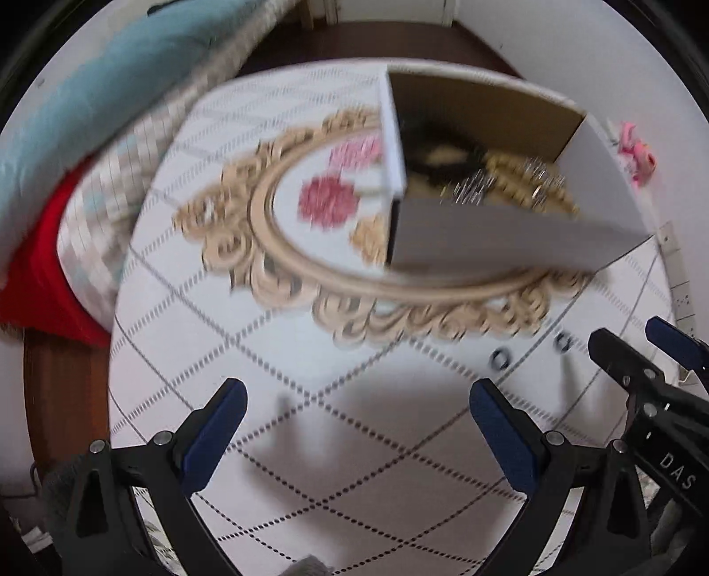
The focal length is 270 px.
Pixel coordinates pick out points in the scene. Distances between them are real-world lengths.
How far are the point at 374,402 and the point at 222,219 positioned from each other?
0.17 meters

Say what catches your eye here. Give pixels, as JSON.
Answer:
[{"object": "checked quilt", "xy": [111, 177]}, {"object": "teal blanket", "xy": [89, 106]}]

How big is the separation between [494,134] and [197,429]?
26.5cm

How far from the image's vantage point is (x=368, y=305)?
0.529 feet

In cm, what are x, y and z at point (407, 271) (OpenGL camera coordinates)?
(3.2, 1.8, -16.5)

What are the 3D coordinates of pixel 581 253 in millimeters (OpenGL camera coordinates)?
(145, 31, -129)

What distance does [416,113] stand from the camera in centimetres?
16.4

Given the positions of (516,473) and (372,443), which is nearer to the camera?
(516,473)

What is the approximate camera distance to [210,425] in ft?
0.25

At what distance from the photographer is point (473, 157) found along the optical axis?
0.17 m

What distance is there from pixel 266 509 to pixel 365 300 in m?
0.15

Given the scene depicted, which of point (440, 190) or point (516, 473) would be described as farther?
point (440, 190)

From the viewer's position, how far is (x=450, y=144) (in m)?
0.19

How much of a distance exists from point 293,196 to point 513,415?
0.19 metres

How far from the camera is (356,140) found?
0.20 meters

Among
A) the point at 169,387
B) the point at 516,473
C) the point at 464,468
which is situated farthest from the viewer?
the point at 169,387

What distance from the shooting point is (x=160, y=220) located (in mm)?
190

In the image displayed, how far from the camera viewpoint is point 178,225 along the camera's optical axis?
18.7 cm
